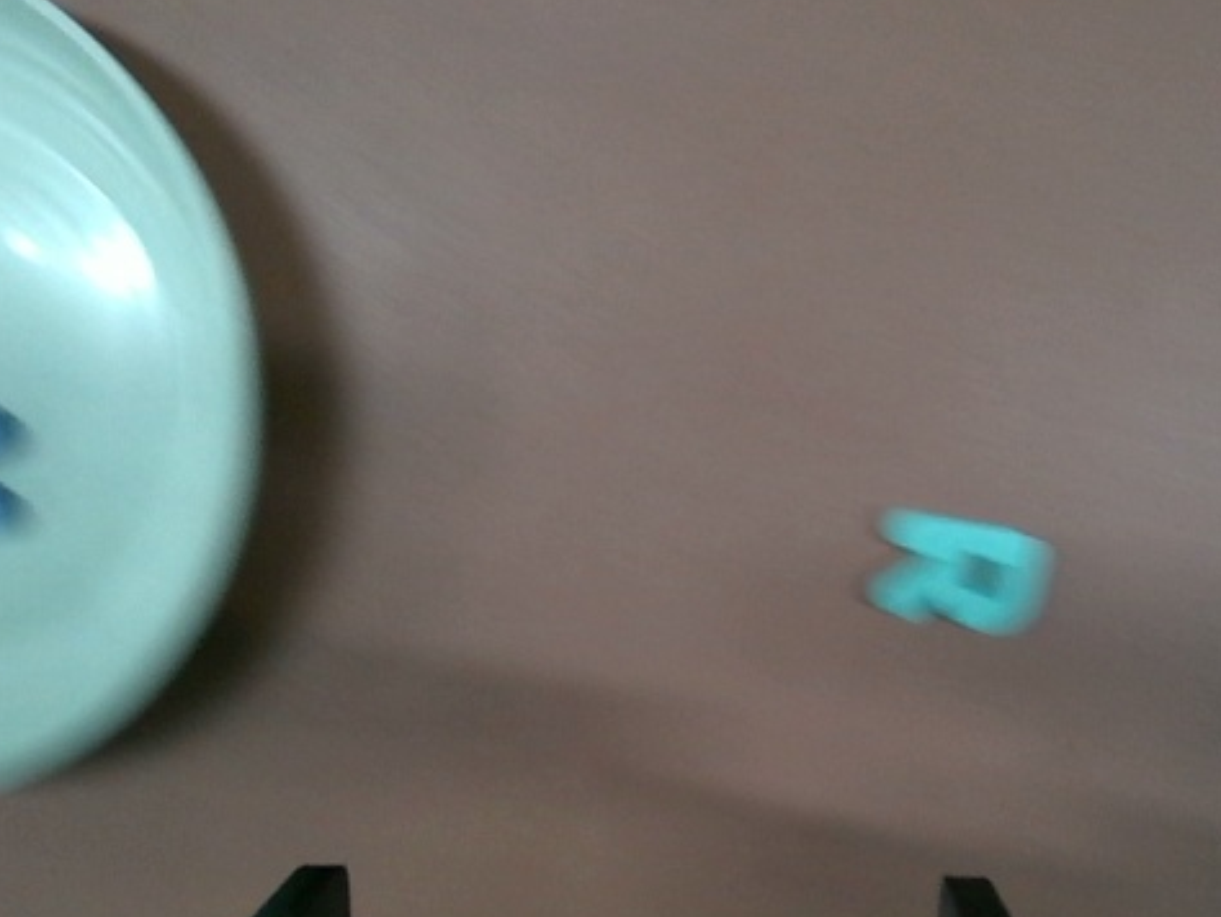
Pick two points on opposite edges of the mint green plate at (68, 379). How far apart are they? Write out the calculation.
True size ≈ 16.6 cm
Edge pixels: (66, 19), (66, 761)
Size in the image = 761 − 19 = 742 px
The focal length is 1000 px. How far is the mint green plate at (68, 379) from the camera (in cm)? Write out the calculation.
Depth = focal length × true size ÷ size in the image = 1000 × 16.6 ÷ 742 = 22.4 cm
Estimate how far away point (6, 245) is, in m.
0.240
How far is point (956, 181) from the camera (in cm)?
23.5
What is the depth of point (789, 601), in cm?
25.0
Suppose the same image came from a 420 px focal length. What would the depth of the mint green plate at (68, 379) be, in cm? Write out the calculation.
Depth = focal length × true size ÷ size in the image = 420 × 16.6 ÷ 742 = 9.4 cm
